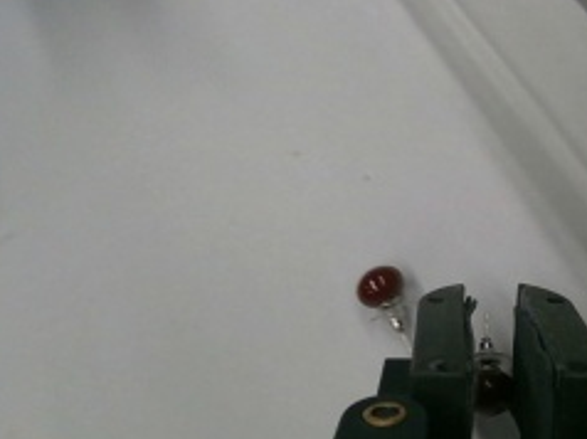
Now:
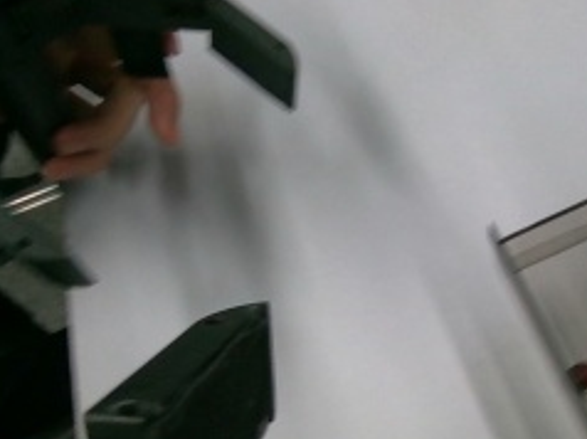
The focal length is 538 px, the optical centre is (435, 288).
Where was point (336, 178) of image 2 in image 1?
out of view
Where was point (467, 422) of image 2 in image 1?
[392, 34]
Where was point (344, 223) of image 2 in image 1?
out of view
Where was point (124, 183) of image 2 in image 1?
out of view
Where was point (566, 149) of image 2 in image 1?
out of view
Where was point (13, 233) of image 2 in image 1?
moved
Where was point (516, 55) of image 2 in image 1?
out of view
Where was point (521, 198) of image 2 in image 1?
out of view
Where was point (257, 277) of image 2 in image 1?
out of view
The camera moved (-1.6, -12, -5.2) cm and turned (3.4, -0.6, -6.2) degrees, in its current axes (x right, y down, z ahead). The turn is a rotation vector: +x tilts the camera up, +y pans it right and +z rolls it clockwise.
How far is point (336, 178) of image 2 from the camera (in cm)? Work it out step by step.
Same point in image 1: out of view, so can't triangulate
Depth by eye ≈ 27.2 cm
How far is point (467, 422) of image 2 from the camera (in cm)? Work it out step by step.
Same point in image 1: (392, 34)
Lens distortion: small
Without the rotation = (392, 34) rotated by (-3.4, 0.6, 6.2) degrees = (424, 69)
Parallax in y = 69 − 422 = -353 px
Pixels from centre = 69 − 288 = -219 px
Depth = (focal length × move down − pixels from centre × move ahead) / parallax = (538 × (-12) − (-219) × (-5.2)) / (-353) = (-6456 − 1138.8) / (-353) = -7594.8 / (-353) = 21.5 cm
